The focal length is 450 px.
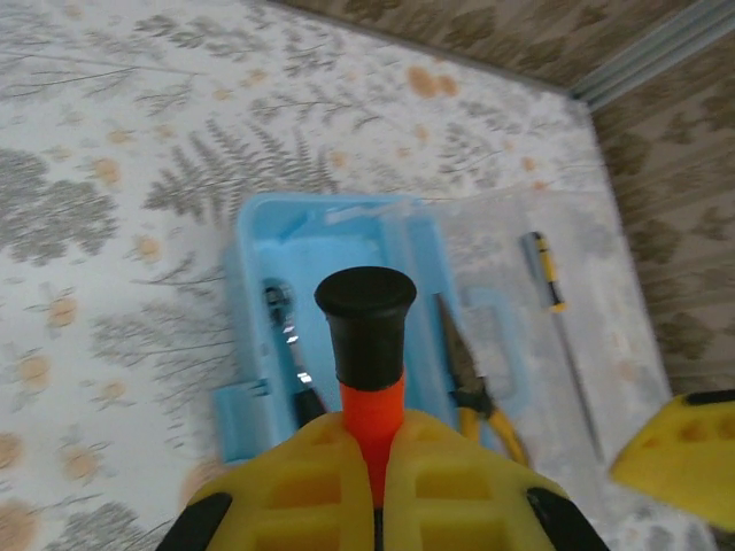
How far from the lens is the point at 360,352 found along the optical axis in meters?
0.070

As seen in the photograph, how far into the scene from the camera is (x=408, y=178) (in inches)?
17.45

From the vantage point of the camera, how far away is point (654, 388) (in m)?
0.591

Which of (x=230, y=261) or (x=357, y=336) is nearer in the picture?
(x=357, y=336)

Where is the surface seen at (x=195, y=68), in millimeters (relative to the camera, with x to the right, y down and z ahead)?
(-138, -164, 349)

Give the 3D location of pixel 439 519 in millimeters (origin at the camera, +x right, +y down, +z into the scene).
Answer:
(9, 32, 58)

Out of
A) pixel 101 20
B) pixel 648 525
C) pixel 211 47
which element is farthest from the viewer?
pixel 648 525

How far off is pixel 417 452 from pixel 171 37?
383mm

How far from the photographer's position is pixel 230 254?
1.055 ft

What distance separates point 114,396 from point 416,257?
0.221 meters

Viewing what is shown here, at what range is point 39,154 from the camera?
0.276m

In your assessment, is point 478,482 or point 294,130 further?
point 294,130

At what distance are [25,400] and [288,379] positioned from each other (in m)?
0.151

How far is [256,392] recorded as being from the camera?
0.252 meters

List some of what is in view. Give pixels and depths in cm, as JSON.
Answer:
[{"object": "light-blue case", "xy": [333, 235], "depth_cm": 37.2}, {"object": "yellow-black screwdriver", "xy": [549, 281], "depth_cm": 32.3}, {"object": "red-black screwdriver", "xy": [368, 339], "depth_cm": 6.8}, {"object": "yellow-handled pliers", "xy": [473, 385], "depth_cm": 30.5}]

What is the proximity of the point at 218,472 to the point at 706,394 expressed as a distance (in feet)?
0.874

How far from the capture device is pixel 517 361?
461 millimetres

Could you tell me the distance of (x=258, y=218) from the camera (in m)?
0.291
